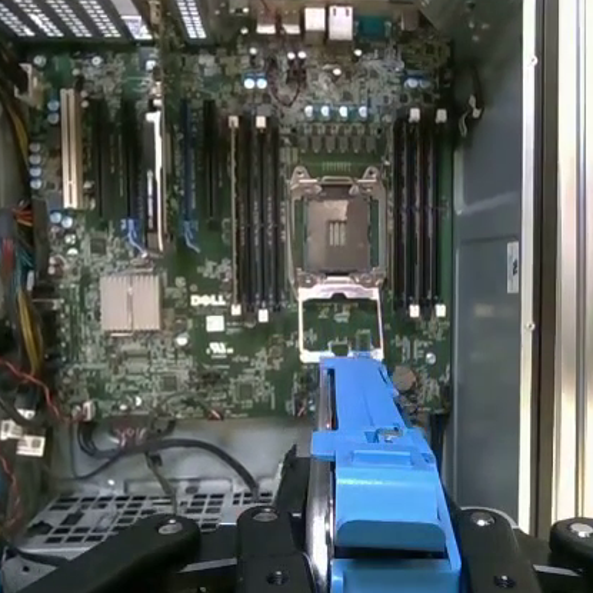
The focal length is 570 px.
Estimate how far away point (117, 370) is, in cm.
44.2
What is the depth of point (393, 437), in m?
0.131
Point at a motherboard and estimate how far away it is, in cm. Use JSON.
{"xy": [245, 197], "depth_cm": 43.5}
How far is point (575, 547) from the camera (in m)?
0.106
